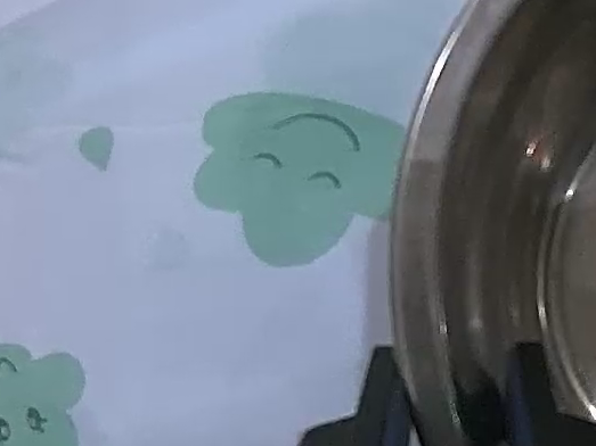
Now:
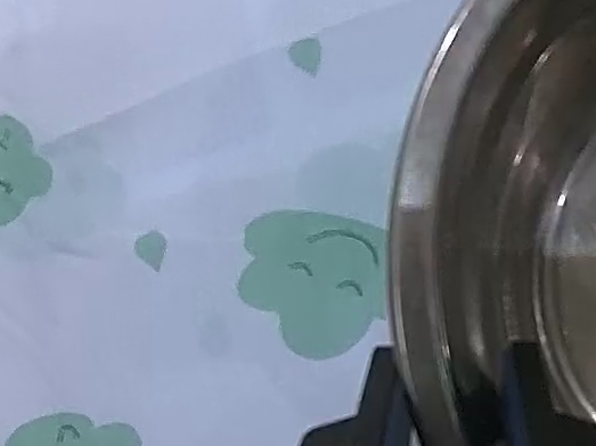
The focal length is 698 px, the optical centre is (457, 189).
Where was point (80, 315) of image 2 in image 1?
[17, 229]
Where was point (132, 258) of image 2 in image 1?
[75, 159]
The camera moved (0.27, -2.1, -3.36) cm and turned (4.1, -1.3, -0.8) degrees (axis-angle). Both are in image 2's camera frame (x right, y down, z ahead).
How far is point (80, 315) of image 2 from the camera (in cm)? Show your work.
Match in image 1: (17, 229)
Lens distortion: too large to triangulate
Depth: about 21.3 cm
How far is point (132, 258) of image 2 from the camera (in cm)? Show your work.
Match in image 1: (75, 159)
Lens distortion: too large to triangulate
Depth: about 21.9 cm
